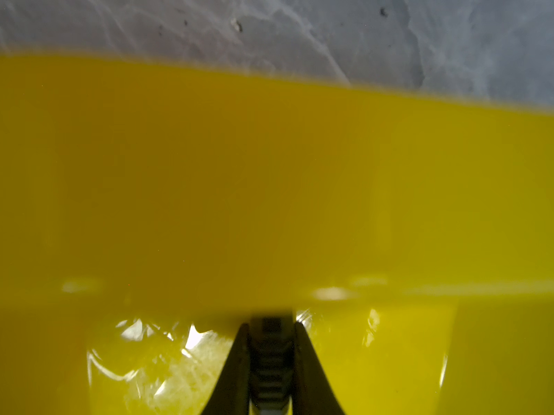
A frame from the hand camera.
Which one's further back, the spot at <83, 347> or the spot at <51, 20>?
=> the spot at <83, 347>
From the camera, how far is the screwdriver near <271, 359>? (in inches)
=> approximately 3.1 in
What's the camera depth reading for the spot at <68, 25>? (in inches)
=> approximately 2.8 in
What distance separates the spot at <142, 363> from the camera? (in inches)
=> approximately 3.8 in
Assess if the spot at <348, 79> is at a larger distance from the camera than the spot at <405, 341>.
=> no
